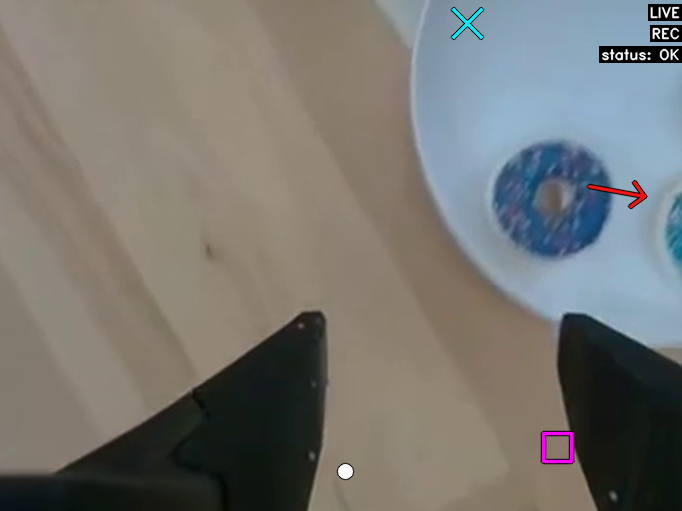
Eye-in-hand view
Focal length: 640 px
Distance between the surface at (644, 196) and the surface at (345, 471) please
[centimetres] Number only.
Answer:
16.9
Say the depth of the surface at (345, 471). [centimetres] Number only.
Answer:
27.0
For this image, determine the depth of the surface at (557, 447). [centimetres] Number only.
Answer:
26.5
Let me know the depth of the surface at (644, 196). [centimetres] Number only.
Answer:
25.1
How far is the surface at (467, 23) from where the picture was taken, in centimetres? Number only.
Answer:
25.0
